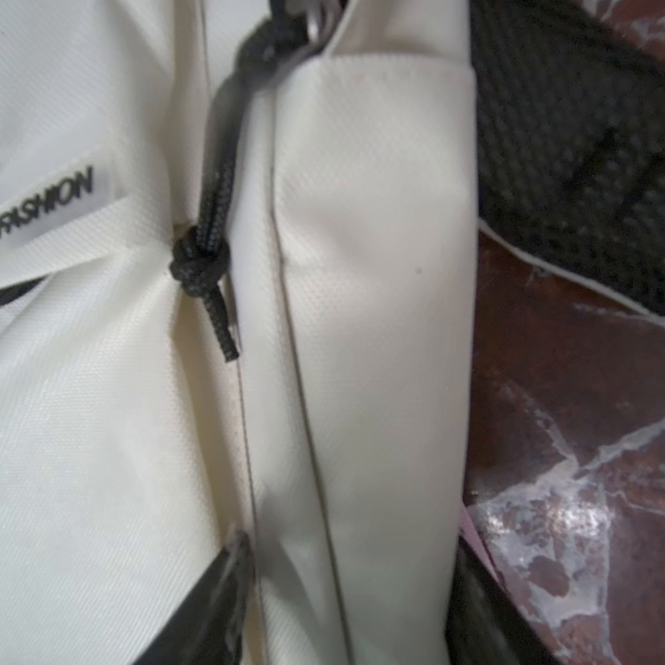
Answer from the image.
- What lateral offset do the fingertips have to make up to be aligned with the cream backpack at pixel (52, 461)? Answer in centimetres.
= left by 8.7
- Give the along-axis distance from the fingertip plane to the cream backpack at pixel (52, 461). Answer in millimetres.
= 20
